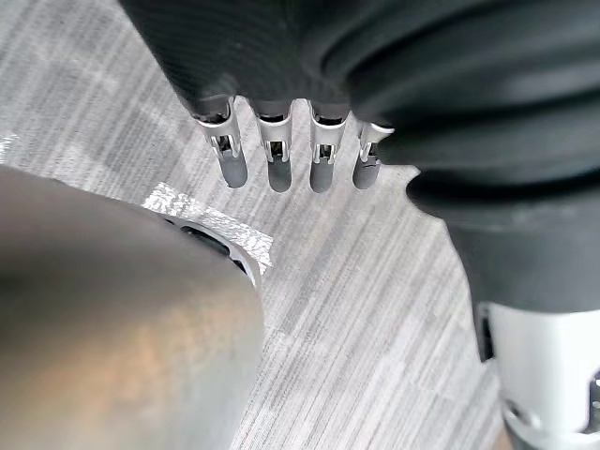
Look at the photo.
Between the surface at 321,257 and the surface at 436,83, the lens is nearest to the surface at 436,83.
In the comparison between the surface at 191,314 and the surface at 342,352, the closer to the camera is the surface at 191,314.
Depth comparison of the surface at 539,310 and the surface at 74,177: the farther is the surface at 74,177.
